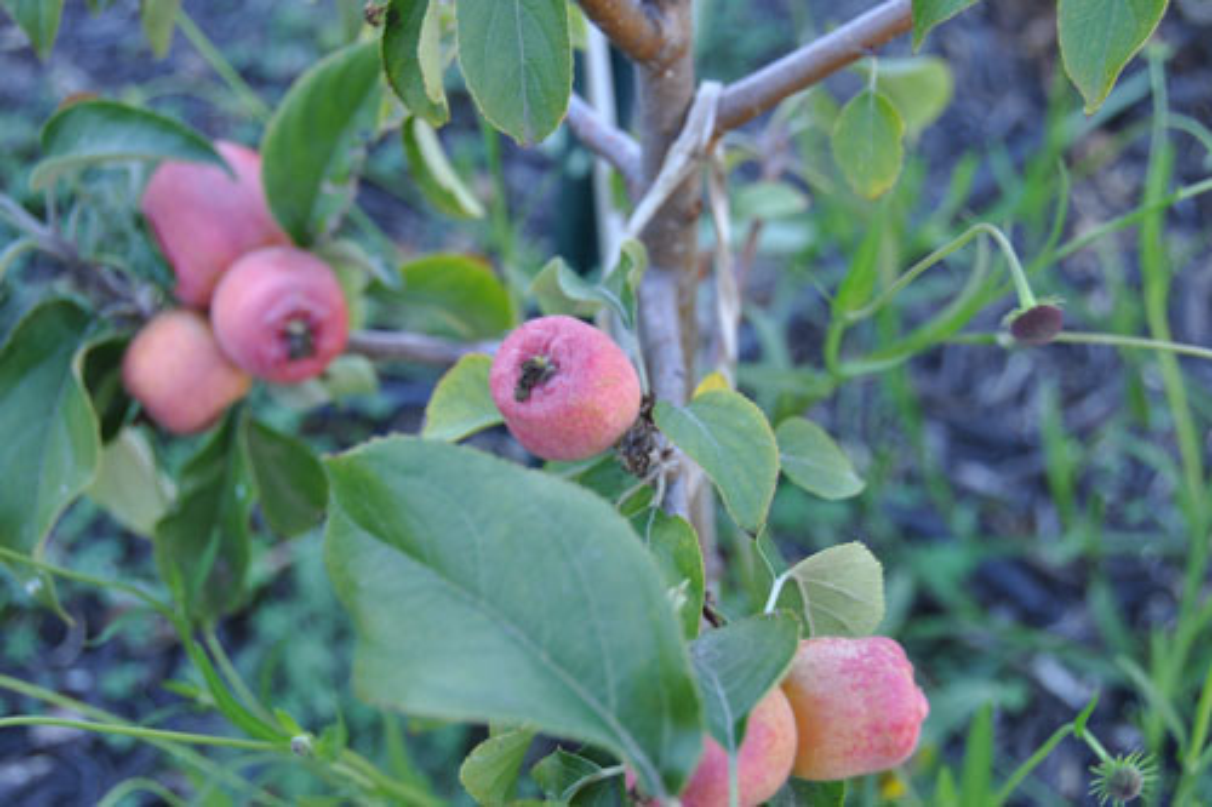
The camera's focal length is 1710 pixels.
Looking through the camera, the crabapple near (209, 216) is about 40cm away.
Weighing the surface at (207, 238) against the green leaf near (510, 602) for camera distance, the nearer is the green leaf near (510, 602).
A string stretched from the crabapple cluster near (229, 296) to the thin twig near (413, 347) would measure 7cm.
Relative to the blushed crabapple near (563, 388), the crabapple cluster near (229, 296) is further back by 9cm.
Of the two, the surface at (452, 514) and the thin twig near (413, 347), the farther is the thin twig near (413, 347).
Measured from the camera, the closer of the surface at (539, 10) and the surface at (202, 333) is the surface at (539, 10).
